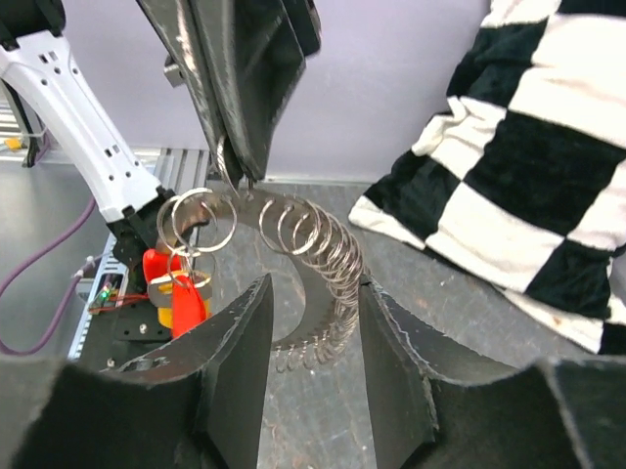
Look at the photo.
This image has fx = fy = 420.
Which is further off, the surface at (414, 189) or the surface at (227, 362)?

the surface at (414, 189)

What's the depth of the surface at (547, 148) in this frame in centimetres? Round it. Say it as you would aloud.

fifty-four centimetres

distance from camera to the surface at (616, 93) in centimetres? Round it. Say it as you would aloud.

fifty-one centimetres

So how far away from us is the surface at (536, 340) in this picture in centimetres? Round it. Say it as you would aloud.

sixty centimetres

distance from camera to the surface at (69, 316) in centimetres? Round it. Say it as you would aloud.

fifty-four centimetres

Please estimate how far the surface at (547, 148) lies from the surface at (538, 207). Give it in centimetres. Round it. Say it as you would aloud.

eight centimetres

